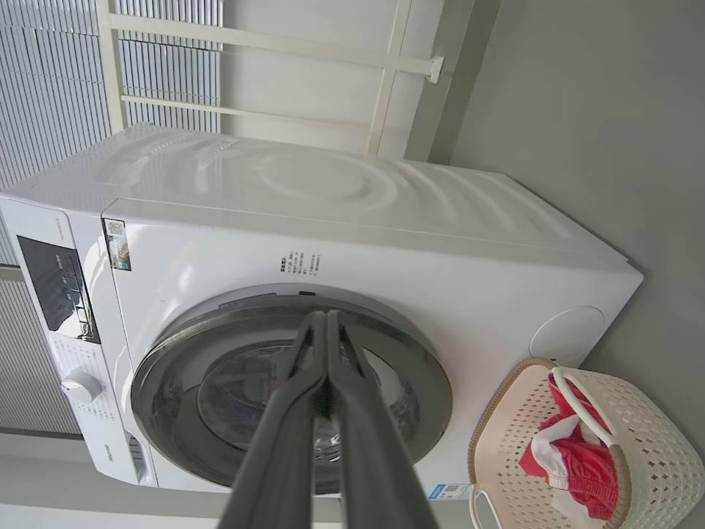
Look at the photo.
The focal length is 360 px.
- Which is closer: point x=440, y=411, point x=187, y=354?
- Point x=187, y=354
- Range to the machine seen at x=323, y=220 in cm?
- 47.9cm
- What's the distance between point x=440, y=411 and the machine seen at x=323, y=220 in cm?
- 32.7cm
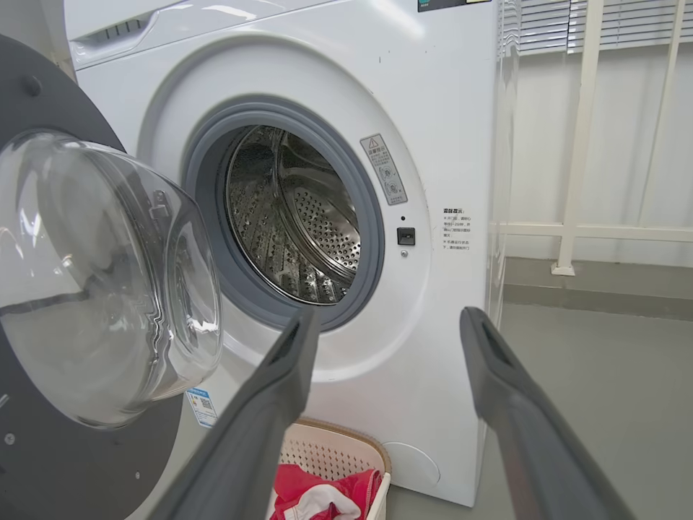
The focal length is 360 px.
- Which is closer: point x=609, y=464, the washing machine seen at x=437, y=109?
- The washing machine seen at x=437, y=109
- Range to the white railing seen at x=581, y=144 in cm?
- 105.9cm
- What's the distance between the washing machine seen at x=437, y=109 and the white railing seen at x=581, y=144 in cm?
- 96.8cm
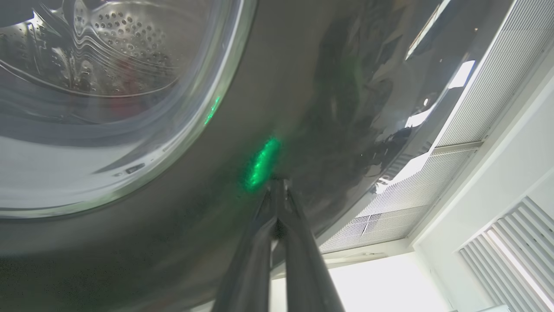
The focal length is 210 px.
- Which is closer: point x=421, y=206, point x=488, y=173?
- Point x=488, y=173
- Range to point x=491, y=278 in cm?
- 174.7cm
- What's the distance between point x=454, y=191 and point x=414, y=263 in cm?
- 97.5cm
